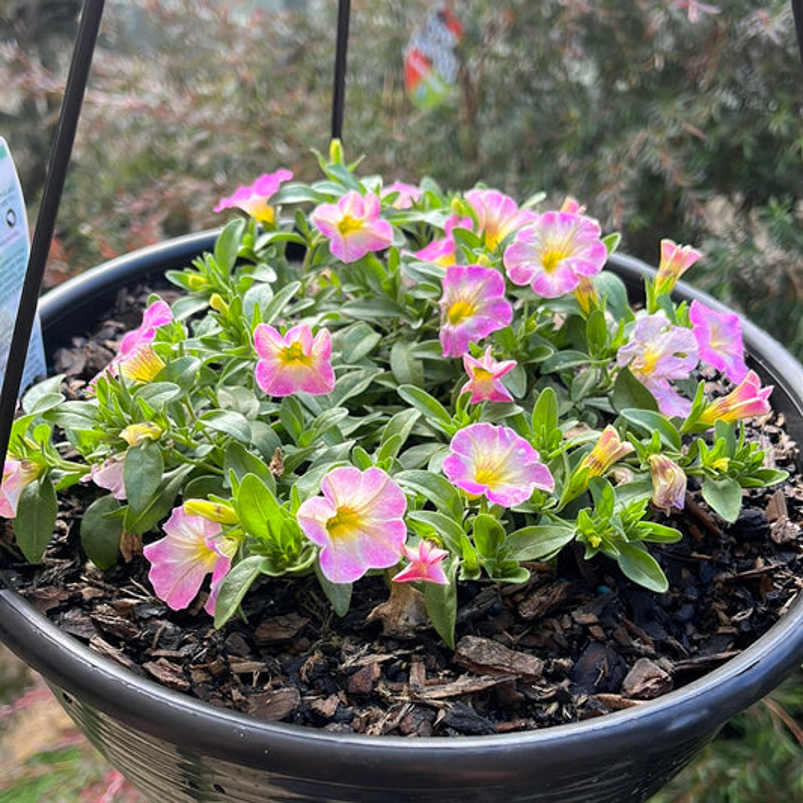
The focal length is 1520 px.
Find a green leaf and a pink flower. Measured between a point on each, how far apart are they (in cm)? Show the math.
Green leaf: at (443, 604), depth: about 43.1 cm
Pink flower: at (356, 523), depth: about 41.4 cm
Offset in the image plane: about 3.4 cm
Depth offset = 43.1 - 41.4 = 1.7 cm
Distance = sqrt(offset in the image plane^2 + depth offset^2) = sqrt(3.4^2 + 1.7^2) = 3.8 cm
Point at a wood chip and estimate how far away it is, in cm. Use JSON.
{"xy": [496, 659], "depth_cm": 43.6}
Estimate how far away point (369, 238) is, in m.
0.52
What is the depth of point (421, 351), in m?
0.51
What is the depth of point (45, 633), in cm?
41.2
